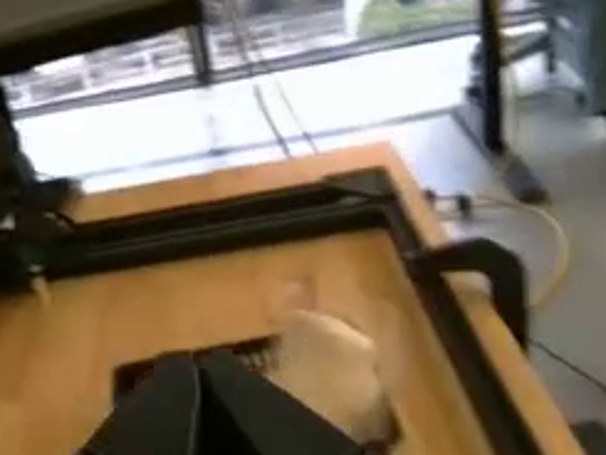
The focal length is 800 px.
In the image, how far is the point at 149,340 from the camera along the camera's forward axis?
614 mm

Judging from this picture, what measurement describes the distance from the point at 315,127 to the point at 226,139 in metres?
0.34

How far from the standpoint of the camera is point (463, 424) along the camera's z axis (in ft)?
1.66

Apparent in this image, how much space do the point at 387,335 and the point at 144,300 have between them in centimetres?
20.4

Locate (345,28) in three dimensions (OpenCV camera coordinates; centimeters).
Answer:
(16.6, -89.2, 372.5)

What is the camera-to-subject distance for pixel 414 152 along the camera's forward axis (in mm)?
2848

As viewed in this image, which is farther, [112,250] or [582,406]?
[582,406]

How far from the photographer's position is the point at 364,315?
61.6 centimetres

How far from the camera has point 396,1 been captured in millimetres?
3680

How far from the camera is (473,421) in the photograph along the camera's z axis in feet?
1.67

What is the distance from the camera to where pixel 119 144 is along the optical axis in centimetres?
331.5

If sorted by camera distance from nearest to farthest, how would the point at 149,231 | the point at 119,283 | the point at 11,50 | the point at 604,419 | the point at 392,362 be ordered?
the point at 392,362
the point at 119,283
the point at 149,231
the point at 11,50
the point at 604,419

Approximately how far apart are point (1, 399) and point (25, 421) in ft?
0.12

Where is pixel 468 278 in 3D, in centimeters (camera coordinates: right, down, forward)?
(11.6, 3.8, 62.5)

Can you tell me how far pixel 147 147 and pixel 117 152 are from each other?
125mm

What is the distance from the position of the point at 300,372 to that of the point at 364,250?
0.26 meters

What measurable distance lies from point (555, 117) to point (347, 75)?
93.7 centimetres

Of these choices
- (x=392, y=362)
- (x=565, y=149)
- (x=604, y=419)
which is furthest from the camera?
(x=565, y=149)

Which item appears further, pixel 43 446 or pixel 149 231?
pixel 149 231

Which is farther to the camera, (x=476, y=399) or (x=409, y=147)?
(x=409, y=147)

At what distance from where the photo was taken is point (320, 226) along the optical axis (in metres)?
0.73

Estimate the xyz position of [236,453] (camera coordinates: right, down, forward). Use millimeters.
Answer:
(-7, 23, 80)

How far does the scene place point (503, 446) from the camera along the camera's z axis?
482mm
